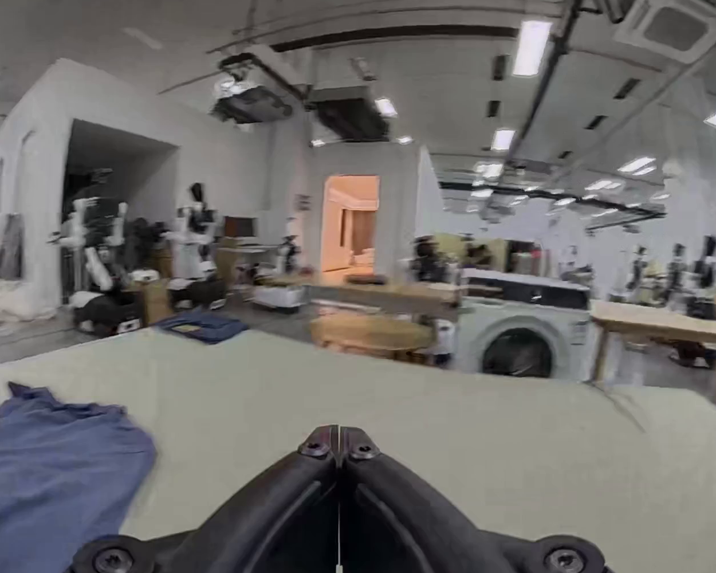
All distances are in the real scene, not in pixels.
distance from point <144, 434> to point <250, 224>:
18 feet
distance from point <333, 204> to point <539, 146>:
19 feet
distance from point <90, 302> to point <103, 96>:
9 feet
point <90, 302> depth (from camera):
7 feet
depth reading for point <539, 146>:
25 feet
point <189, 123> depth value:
14 feet
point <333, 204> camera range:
22 feet
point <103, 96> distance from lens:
9 feet
